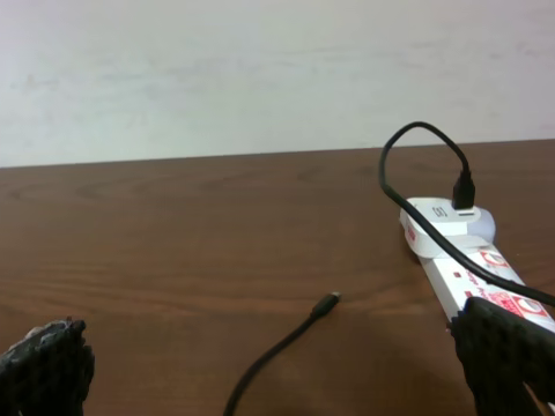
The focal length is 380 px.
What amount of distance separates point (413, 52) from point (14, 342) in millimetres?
580

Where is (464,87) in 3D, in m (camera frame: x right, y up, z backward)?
(0.272, 0.177, -0.559)

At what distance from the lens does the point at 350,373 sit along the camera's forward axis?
0.881 ft

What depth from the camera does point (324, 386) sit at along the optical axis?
0.855 feet

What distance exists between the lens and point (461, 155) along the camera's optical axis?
0.517 m

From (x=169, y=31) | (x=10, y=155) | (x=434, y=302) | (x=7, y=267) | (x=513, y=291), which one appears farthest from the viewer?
(x=10, y=155)

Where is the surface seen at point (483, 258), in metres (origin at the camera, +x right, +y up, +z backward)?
(0.166, -0.041, -0.311)

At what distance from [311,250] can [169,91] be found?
34.9cm

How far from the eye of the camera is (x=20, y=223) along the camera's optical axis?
0.469 metres

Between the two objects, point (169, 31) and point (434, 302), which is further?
point (169, 31)

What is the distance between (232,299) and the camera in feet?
1.101

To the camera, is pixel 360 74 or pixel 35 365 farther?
pixel 360 74

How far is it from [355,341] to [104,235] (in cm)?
30.9

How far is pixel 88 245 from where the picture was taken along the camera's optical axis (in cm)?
41.8

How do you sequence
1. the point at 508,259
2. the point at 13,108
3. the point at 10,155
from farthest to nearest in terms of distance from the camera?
the point at 10,155, the point at 13,108, the point at 508,259

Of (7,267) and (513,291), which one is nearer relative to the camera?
(513,291)

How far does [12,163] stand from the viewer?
25.09 inches

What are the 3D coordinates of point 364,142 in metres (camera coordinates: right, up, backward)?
(0.138, 0.104, -0.605)

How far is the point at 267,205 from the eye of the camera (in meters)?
0.470

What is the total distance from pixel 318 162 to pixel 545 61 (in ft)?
1.124

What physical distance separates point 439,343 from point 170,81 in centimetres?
49.2

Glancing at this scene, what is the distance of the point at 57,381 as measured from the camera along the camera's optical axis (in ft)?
0.266

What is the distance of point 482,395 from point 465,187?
269 mm
